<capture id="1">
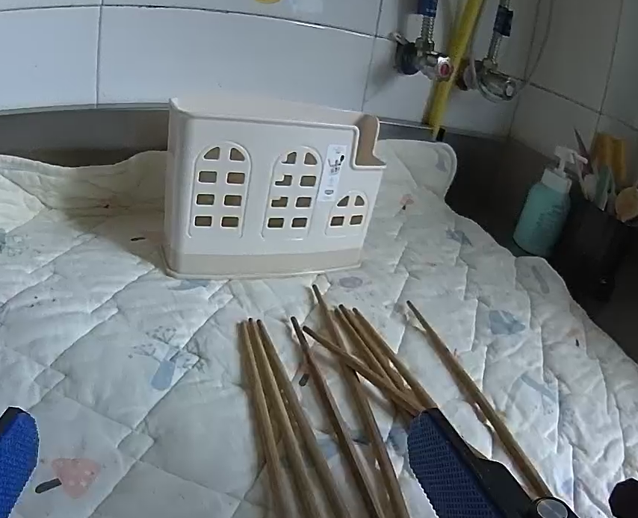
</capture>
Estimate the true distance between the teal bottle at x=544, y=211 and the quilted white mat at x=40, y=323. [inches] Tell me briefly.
Best guess: 25 inches.
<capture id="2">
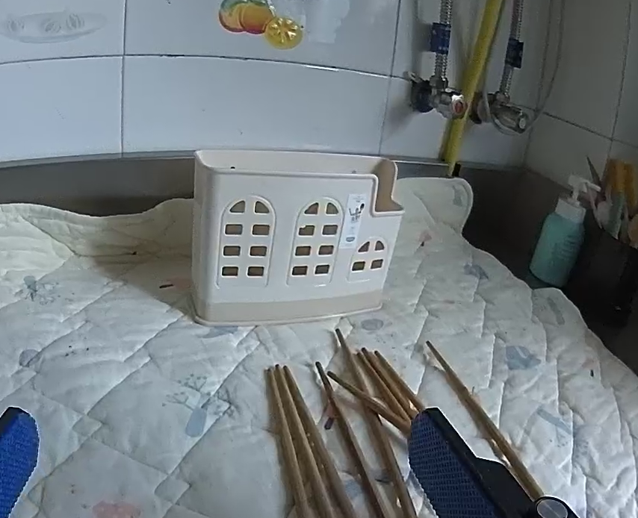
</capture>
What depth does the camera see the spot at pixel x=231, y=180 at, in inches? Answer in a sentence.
That's 14 inches.
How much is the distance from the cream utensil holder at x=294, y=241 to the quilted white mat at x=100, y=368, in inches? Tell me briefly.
Straight line: 7 inches.
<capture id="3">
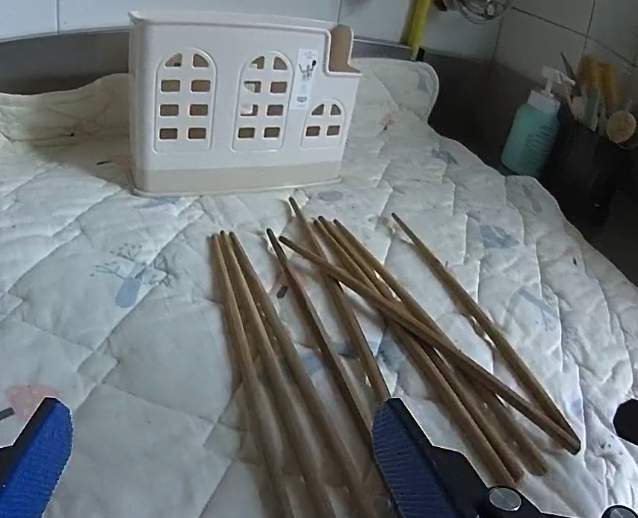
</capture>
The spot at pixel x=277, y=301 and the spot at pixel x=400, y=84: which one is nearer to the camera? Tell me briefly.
The spot at pixel x=277, y=301, it seems.
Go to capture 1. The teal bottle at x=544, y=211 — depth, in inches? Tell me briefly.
About 24 inches.
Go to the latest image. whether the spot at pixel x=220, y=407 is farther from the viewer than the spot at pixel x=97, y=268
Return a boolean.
False
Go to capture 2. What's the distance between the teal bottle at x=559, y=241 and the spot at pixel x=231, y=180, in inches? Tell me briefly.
Roughly 20 inches.
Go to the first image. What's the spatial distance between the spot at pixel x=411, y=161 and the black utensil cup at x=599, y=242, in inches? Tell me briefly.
Roughly 11 inches.
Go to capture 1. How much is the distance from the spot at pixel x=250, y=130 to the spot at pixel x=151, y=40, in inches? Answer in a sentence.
I get 8 inches.
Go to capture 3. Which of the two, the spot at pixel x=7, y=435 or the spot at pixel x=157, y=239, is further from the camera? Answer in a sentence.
It would be the spot at pixel x=157, y=239.
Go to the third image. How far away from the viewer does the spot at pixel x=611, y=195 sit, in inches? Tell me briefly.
Looks like 21 inches.
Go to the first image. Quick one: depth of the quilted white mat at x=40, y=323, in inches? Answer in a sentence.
It's about 11 inches away.
